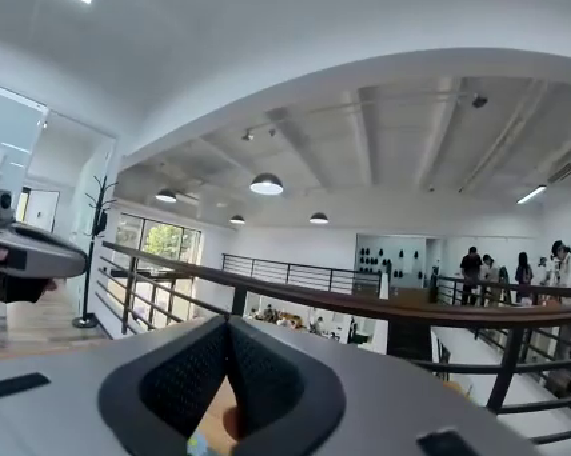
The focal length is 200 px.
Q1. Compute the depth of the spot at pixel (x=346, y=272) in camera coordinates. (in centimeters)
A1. I'd estimate 635.1cm.

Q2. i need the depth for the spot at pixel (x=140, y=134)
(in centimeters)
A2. The spot at pixel (x=140, y=134) sits about 190.7cm away.

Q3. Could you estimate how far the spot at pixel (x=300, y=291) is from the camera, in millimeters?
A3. About 892mm.

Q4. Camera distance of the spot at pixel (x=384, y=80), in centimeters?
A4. The spot at pixel (x=384, y=80) sits about 98.1cm away.

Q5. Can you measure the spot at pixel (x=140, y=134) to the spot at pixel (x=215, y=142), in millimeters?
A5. 2311mm

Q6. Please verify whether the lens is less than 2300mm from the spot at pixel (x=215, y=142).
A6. no

